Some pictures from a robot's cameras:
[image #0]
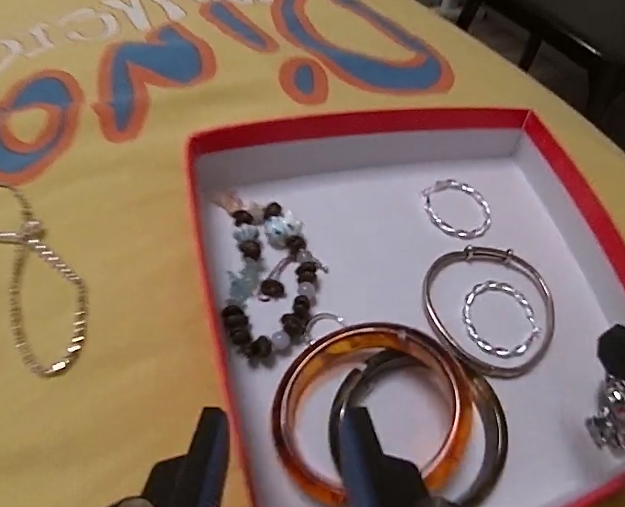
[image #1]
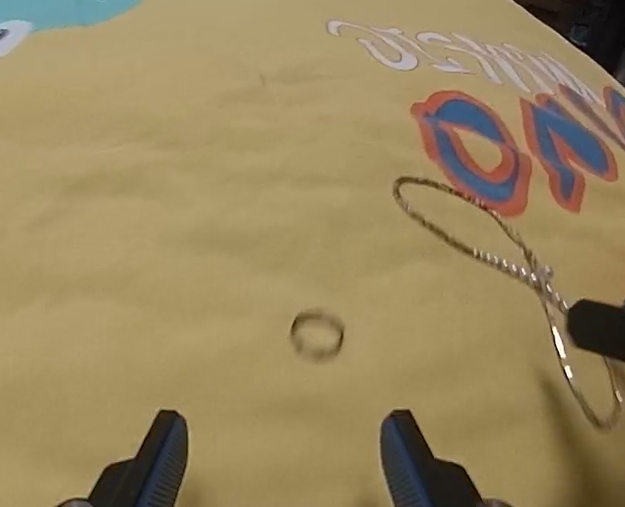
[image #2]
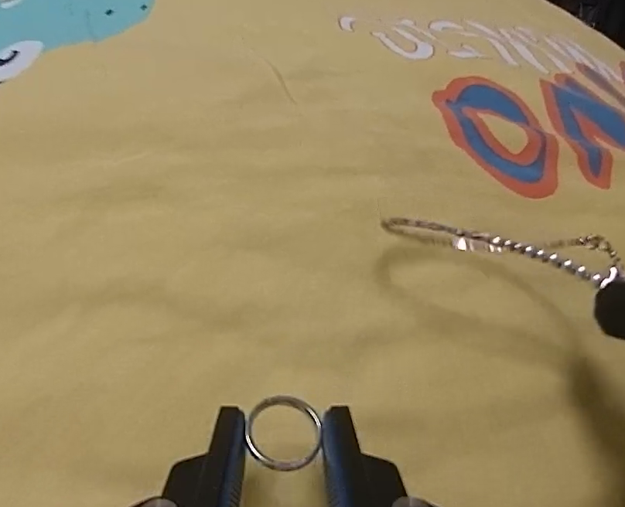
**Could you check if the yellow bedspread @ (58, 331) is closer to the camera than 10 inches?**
yes

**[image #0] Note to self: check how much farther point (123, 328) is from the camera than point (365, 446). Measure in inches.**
3.6

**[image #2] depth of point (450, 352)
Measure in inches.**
6.8

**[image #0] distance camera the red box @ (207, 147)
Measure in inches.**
8.9

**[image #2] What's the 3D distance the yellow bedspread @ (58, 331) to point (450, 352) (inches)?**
6.0

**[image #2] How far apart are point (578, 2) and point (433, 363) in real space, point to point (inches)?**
69.6

